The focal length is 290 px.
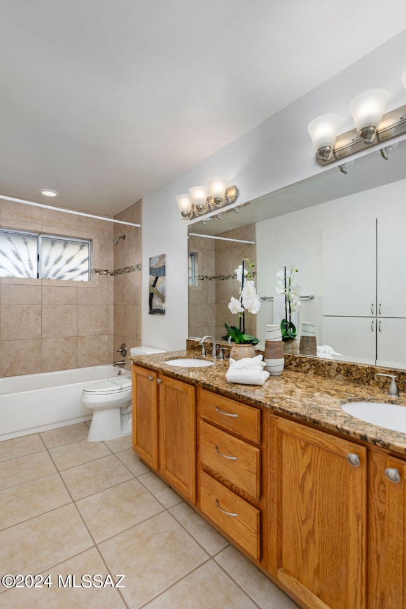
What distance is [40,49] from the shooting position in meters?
1.39

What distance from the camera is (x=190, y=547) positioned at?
1.46 m

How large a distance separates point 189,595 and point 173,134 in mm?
2591

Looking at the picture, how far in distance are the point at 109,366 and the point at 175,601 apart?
2817 mm

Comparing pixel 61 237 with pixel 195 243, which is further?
pixel 61 237

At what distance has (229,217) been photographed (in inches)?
86.3

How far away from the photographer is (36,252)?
3471 millimetres

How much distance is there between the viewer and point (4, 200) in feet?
10.4

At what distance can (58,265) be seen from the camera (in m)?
3.61

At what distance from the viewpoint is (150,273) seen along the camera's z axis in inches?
123

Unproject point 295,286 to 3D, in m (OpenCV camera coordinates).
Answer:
(0.56, -0.11, 1.76)

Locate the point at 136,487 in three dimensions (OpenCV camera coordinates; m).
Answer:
(-0.44, 1.23, 1.94)

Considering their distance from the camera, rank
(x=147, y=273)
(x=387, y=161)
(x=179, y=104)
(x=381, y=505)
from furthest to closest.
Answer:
(x=147, y=273), (x=179, y=104), (x=387, y=161), (x=381, y=505)

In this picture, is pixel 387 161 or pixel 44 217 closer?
pixel 387 161

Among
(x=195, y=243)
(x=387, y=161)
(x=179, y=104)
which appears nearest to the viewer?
(x=387, y=161)

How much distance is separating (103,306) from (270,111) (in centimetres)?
297

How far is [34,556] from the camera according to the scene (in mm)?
1404

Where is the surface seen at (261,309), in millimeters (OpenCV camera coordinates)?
(394, 37, 1963)

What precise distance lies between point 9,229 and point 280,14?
3285mm

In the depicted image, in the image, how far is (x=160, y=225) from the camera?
298 cm

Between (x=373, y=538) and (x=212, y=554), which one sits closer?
(x=373, y=538)

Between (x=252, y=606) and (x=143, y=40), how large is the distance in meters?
2.50

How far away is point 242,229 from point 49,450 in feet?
7.91
